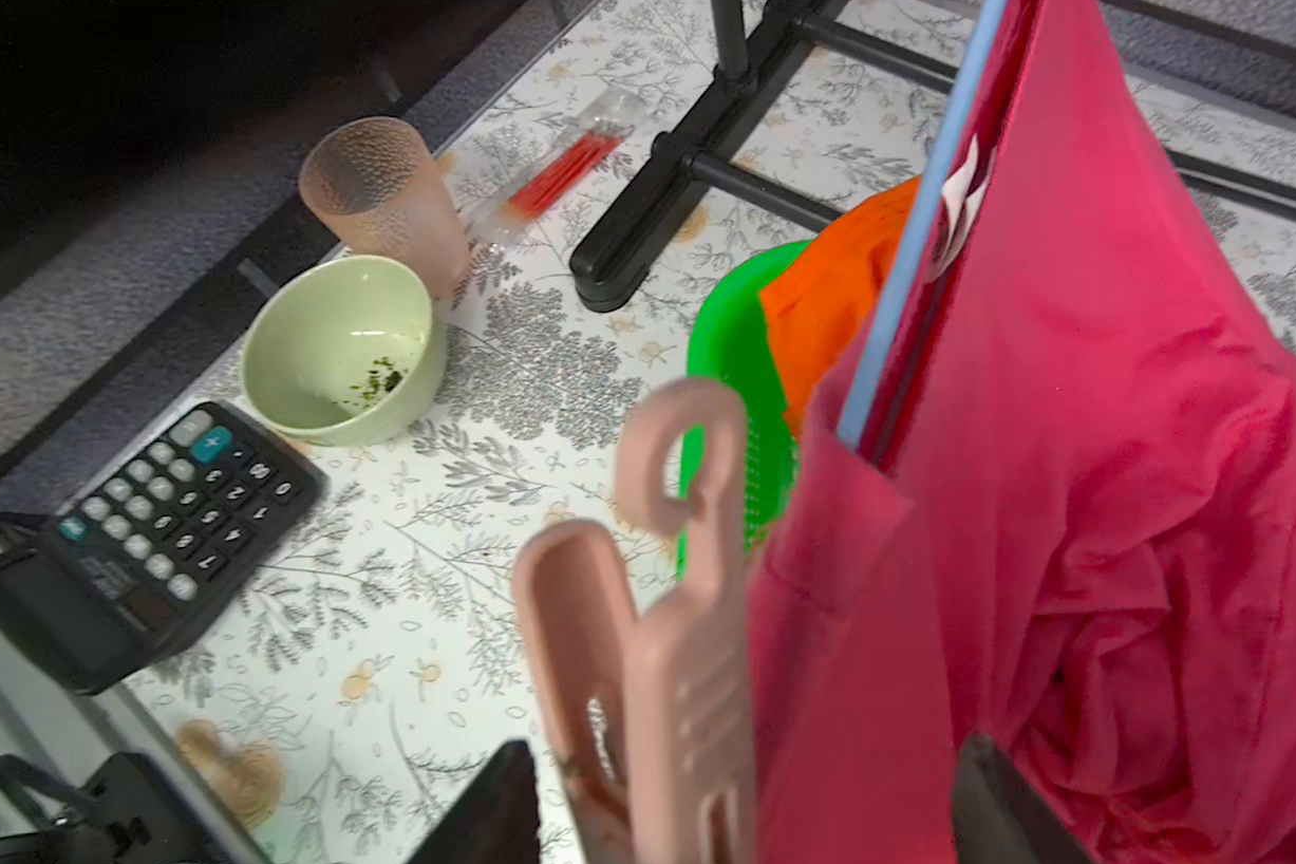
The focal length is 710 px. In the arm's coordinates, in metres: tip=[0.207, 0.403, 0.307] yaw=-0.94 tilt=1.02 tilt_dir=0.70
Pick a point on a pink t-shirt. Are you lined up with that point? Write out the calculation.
Pink t-shirt: at (1083, 393)
Going straight down, the gripper lands at: (797, 825)
Error right in the picture ~ 0.133 m
Error up in the picture ~ 0.154 m
Picture right, in the arm's axes = (cos(yaw), sin(yaw)) = (cos(-0.94), sin(-0.94)) = (0.590, -0.808)
Picture up, in the arm's axes = (-sin(yaw), cos(yaw)) = (0.808, 0.590)
Move = error right * picture right + error up * picture up = 0.133 * (0.590, -0.808) + 0.154 * (0.808, 0.590) = (0.203, -0.017) m
Target = tip + move = (0.207, 0.403) + (0.203, -0.017) = (0.410, 0.386) m
Distance to move = sqrt(0.203**2 + (-0.017)**2) = 0.204 m
Lined up (within 0.02 m)? 0.204 >= 0.02, so no
